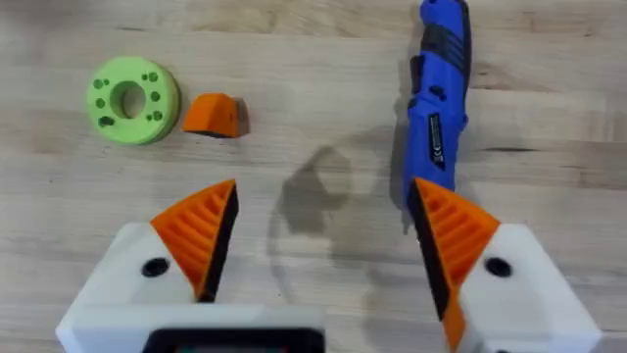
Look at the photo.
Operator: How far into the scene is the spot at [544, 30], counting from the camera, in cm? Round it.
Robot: 35 cm
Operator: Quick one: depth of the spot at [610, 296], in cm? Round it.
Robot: 36 cm
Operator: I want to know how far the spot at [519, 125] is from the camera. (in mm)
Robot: 356 mm
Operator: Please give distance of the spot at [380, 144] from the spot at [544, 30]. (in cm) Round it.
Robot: 19 cm
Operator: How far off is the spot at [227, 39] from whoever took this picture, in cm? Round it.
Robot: 37 cm
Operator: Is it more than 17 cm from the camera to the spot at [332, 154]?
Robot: yes
